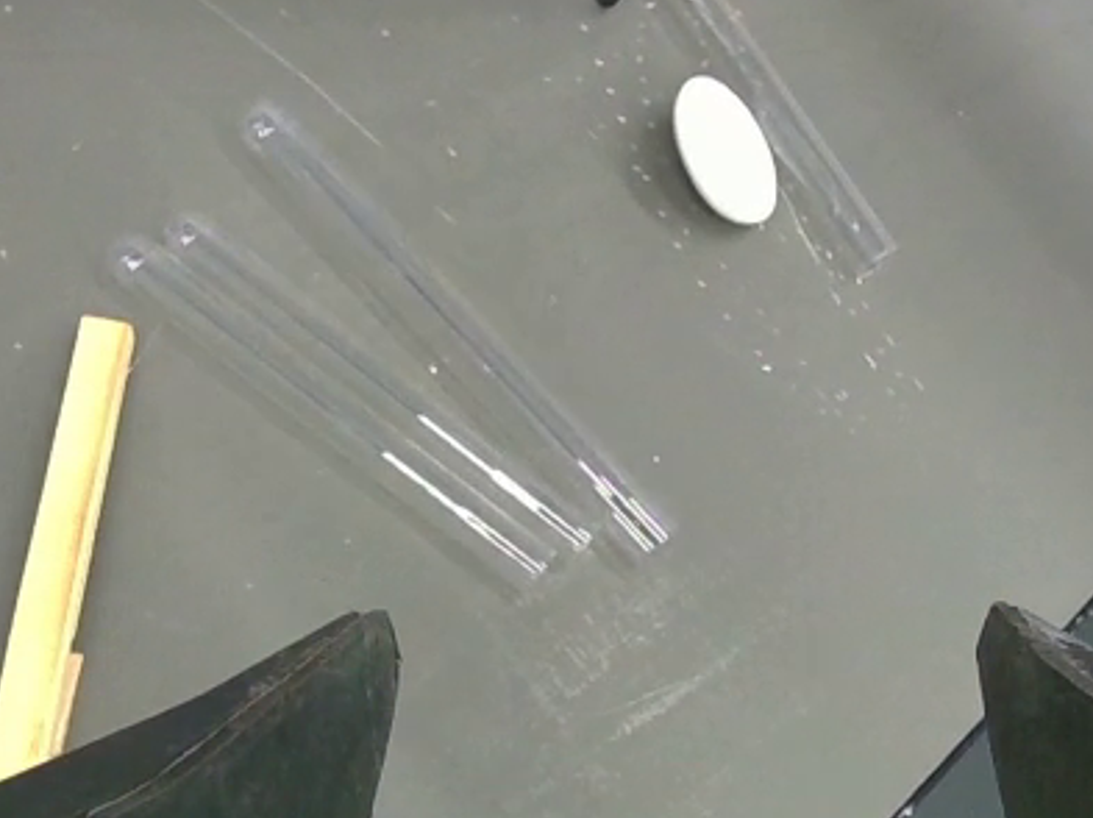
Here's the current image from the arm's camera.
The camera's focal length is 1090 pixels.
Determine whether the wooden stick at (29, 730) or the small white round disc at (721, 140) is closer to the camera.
The wooden stick.
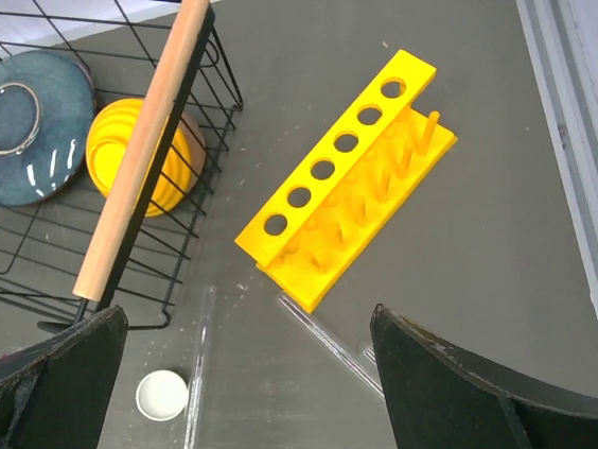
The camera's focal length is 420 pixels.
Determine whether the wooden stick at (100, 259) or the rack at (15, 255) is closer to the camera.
The wooden stick.
